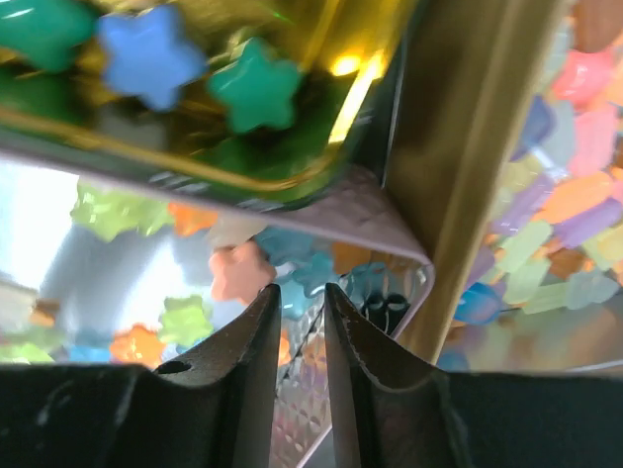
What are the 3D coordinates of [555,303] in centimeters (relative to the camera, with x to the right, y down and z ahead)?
(13.1, 3.7, 20.5)

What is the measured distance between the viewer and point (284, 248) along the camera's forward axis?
0.494 feet

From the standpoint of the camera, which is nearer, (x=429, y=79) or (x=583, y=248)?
(x=429, y=79)

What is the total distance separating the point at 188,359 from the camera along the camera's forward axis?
7.7cm

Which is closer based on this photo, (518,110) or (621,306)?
(518,110)

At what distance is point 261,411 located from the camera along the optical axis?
0.311 feet

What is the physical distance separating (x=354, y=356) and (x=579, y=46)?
0.121 meters

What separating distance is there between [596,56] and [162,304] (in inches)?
7.15

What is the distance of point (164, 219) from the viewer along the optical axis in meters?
0.137

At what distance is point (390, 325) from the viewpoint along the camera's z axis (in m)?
0.133

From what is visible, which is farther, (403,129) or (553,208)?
(553,208)

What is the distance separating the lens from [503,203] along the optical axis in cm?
15.2

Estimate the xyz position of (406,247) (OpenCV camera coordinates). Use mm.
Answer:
(30, 4, 122)

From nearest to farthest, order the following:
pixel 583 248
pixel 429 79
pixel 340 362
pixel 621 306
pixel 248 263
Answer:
1. pixel 340 362
2. pixel 429 79
3. pixel 248 263
4. pixel 583 248
5. pixel 621 306

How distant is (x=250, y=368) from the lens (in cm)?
7.6

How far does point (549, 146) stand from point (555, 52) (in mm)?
35

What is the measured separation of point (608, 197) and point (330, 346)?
142mm

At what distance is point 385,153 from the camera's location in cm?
15.2

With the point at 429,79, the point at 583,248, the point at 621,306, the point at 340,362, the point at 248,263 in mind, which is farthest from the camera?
the point at 621,306

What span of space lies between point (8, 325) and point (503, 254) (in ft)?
0.677

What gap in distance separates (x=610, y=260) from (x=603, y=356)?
0.159ft

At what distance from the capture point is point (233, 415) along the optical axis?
60 millimetres

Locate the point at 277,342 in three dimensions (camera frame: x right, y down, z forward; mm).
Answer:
(-12, 38, 133)
